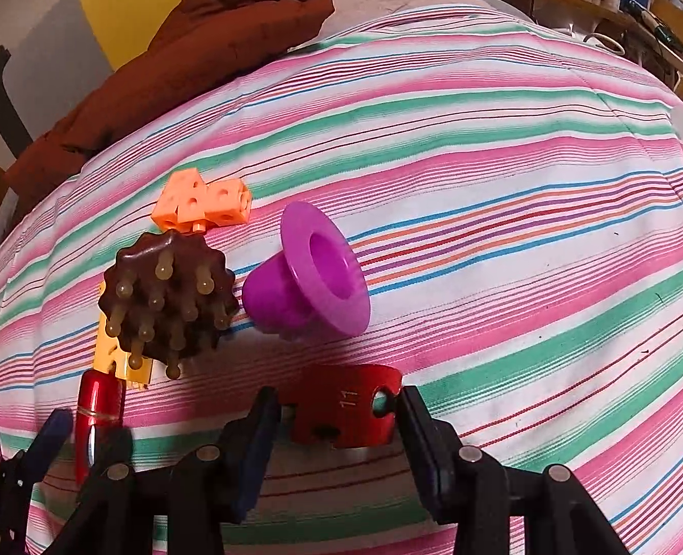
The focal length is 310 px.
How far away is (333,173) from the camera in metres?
0.18

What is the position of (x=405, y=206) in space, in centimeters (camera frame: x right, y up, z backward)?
(3.4, 3.8, -16.1)

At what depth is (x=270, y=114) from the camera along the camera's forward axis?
0.699ft

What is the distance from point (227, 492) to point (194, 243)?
97 mm

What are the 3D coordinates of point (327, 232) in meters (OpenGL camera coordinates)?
(-0.006, 0.018, -0.127)

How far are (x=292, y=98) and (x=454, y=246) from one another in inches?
6.82

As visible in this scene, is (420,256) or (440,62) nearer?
(420,256)

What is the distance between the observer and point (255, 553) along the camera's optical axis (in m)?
0.09

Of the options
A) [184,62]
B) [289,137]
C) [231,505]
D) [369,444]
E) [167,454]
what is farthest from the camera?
[184,62]

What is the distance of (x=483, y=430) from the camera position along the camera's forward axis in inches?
4.22

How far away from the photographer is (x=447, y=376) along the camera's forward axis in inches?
4.75

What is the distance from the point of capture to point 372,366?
0.367ft

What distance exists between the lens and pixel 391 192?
0.17m

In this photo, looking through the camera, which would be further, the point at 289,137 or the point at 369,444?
the point at 289,137

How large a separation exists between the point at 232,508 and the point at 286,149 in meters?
0.20

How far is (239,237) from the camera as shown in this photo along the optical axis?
0.554 ft

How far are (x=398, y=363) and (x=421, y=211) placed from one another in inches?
3.12

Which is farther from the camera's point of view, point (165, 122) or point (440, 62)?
point (165, 122)

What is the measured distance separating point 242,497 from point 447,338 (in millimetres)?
102

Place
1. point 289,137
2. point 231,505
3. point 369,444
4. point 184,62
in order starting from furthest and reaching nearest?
point 184,62
point 289,137
point 369,444
point 231,505

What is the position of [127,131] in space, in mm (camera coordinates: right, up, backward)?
(-228, 165, -254)

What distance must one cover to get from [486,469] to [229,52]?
334mm

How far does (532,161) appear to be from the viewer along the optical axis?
0.530 ft
